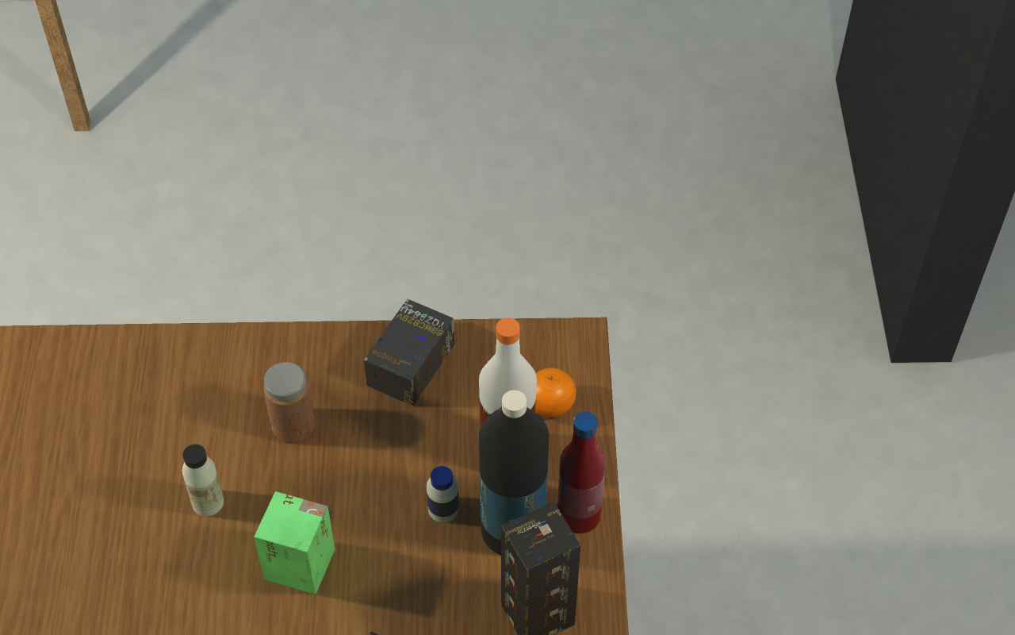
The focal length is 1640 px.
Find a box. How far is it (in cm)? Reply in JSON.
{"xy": [539, 572], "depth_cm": 198.3}
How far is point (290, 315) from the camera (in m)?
3.463
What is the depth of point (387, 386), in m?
2.351
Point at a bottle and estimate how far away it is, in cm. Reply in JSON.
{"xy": [511, 466], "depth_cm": 202.6}
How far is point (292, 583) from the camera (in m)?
2.172
